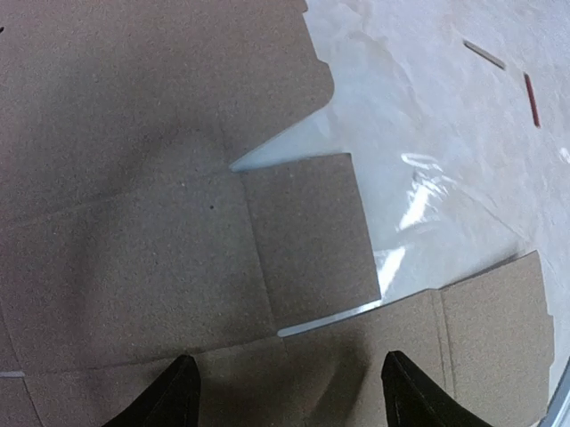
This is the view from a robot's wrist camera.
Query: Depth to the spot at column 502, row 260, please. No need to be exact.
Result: 12 cm
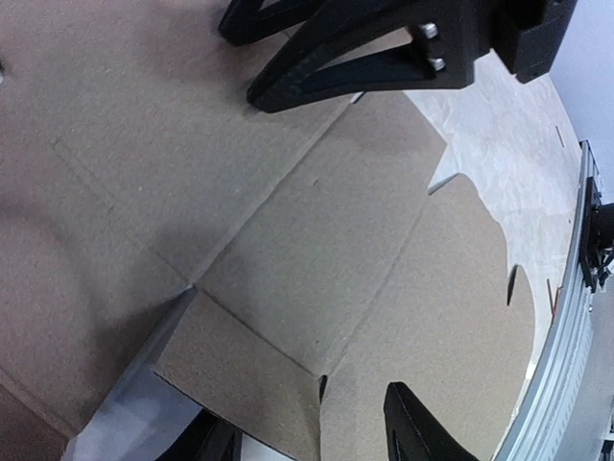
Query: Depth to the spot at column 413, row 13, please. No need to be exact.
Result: 7 cm
